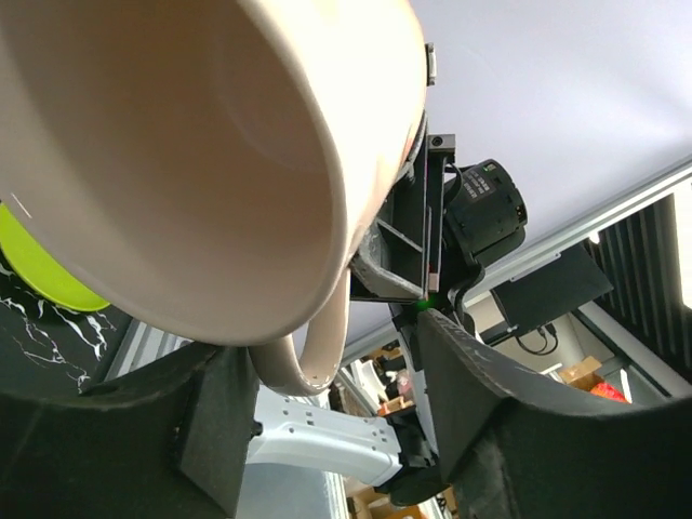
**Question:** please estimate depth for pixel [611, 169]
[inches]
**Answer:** 27.5 inches

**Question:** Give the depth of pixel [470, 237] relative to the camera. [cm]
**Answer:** 29.4 centimeters

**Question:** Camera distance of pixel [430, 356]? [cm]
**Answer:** 12.5 centimeters

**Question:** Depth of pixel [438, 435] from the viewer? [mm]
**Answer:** 116 millimeters

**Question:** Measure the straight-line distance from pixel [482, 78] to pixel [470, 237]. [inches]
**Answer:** 15.5 inches

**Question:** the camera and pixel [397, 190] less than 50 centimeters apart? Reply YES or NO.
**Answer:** YES

